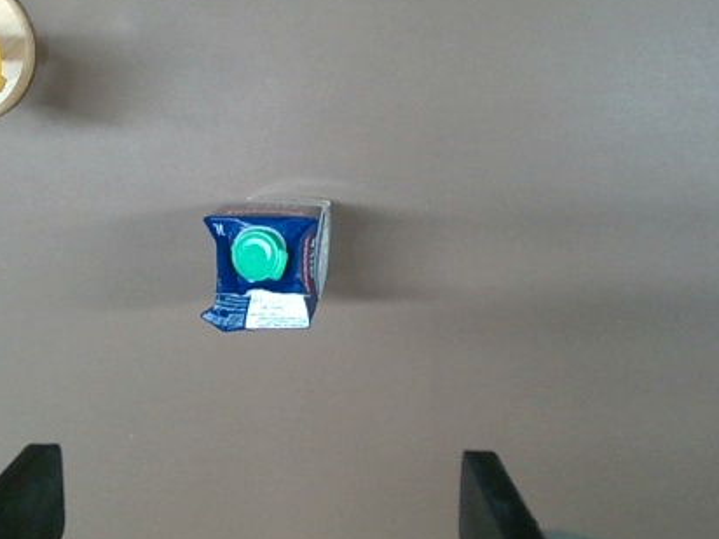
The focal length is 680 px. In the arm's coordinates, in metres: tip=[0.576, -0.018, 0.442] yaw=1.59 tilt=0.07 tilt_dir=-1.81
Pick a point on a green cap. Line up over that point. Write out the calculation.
Green cap: at (266, 266)
Spot straight below the gripper: (328, 265)
Error right in the image ≈ -0.031 m
Error up in the image ≈ 0.026 m
Image right, in the arm's axes = (cos(yaw), sin(yaw)) = (cos(1.59), sin(1.59)) = (-0.019, 1.000)
Image up, in the arm's axes = (-sin(yaw), cos(yaw)) = (-1.000, -0.019)
Move = error right * image right + error up * image up = -0.031 * (-0.019, 1.000) + 0.026 * (-1.000, -0.019) = (-0.025, -0.031) m
Goal = tip + move = (0.576, -0.018) + (-0.025, -0.031) = (0.551, -0.049) m
Length of the move = sqrt((-0.025)^2 + (-0.031)^2) = 0.040 m
Already lined up (within 0.02 m)? 0.040 >= 0.02, so no
